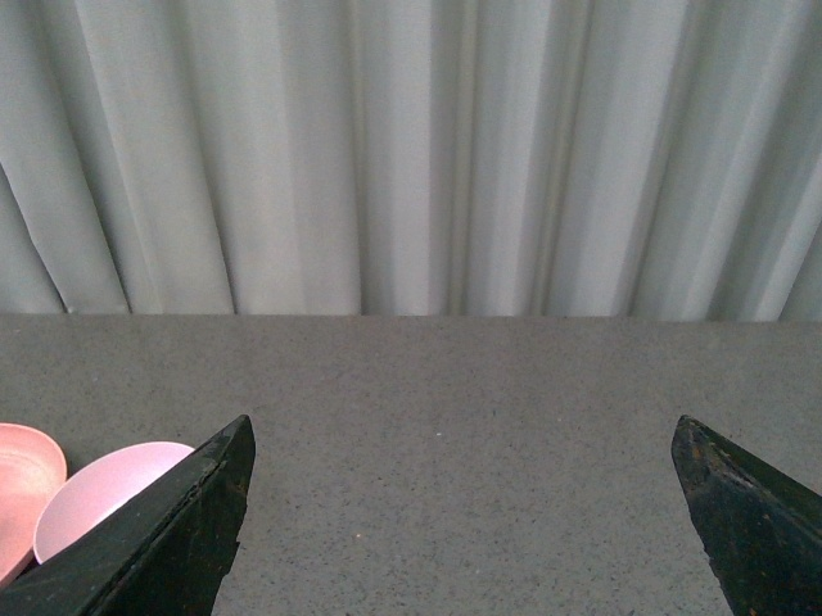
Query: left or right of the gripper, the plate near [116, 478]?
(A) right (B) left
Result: (B)
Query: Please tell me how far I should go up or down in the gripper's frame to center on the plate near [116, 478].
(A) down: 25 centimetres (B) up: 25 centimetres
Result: (A)
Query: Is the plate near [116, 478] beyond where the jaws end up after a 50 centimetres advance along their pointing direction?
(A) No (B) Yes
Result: (A)
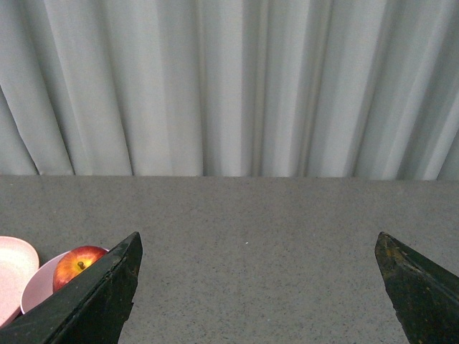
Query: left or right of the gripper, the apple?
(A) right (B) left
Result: (B)
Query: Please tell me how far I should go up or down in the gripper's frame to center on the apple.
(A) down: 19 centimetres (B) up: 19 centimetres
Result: (A)
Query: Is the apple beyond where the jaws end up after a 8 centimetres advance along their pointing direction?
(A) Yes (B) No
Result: (A)
